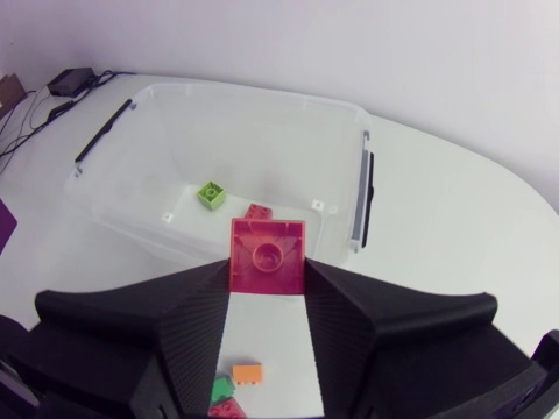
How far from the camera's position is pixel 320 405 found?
246mm

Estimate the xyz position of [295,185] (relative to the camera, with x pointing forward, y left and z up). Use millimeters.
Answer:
(357, -21, 32)

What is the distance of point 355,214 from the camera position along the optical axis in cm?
20.2

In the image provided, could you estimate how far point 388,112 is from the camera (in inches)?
20.04

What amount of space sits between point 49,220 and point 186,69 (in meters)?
0.508

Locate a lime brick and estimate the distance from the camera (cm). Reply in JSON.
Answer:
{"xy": [211, 193], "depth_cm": 39.0}

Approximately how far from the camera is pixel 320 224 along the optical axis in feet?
1.242

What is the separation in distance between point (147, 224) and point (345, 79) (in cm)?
47.7

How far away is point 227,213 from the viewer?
391mm

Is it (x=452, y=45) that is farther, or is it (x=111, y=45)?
(x=111, y=45)

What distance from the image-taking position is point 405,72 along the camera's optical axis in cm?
41.8

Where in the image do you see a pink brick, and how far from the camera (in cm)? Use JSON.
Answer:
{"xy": [268, 253], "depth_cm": 10.4}

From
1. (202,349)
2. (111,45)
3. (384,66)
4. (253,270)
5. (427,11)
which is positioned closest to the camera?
(202,349)

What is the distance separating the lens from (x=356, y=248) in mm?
180

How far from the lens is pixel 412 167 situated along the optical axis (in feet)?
1.430

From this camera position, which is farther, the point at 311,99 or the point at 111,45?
the point at 111,45

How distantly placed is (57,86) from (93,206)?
904mm

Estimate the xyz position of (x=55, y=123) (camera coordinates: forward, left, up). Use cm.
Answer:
(57.1, 69.6, 25.7)

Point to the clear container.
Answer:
(245, 96)

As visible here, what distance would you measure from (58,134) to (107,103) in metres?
0.177
